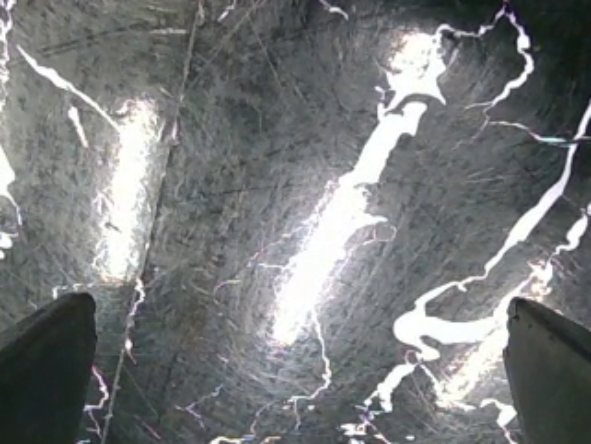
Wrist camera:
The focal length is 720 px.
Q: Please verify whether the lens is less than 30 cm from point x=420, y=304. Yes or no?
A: yes
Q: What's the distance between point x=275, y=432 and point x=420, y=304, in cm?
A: Just about 8.9 cm.
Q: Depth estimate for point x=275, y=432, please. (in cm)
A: It's 24.1 cm away.
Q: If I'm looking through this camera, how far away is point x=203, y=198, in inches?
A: It's roughly 6.8 in from the lens.
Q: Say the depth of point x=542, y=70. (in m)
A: Around 0.127 m.
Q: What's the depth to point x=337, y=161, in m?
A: 0.154 m or so.
